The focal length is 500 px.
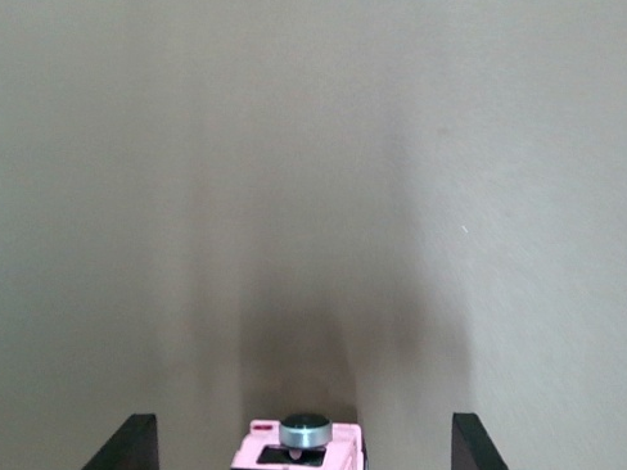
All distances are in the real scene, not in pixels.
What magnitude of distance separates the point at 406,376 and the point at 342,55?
150mm

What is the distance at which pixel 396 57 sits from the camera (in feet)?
0.746

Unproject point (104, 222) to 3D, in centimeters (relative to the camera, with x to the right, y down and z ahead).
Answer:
(-10.2, -0.6, 24.8)

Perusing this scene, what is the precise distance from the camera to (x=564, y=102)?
0.213 metres

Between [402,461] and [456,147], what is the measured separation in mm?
142

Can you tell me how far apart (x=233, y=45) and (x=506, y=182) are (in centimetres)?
14.4

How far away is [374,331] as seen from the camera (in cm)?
22.3

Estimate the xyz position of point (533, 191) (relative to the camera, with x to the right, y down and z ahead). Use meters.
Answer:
(0.097, -0.019, 0.214)

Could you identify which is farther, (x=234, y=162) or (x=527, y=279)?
(x=234, y=162)

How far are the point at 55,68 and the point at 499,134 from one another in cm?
22.1

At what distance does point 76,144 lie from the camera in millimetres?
253

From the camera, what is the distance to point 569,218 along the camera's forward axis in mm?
211

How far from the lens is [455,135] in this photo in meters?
0.221

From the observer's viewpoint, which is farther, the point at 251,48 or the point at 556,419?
the point at 251,48

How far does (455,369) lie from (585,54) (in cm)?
15.0

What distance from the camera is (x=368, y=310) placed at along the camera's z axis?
8.82 inches

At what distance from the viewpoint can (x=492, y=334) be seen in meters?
0.214

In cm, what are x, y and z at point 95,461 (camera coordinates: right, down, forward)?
(-5.3, 5.5, 12.3)

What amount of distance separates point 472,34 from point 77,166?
0.656ft

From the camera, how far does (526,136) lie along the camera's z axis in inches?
8.49
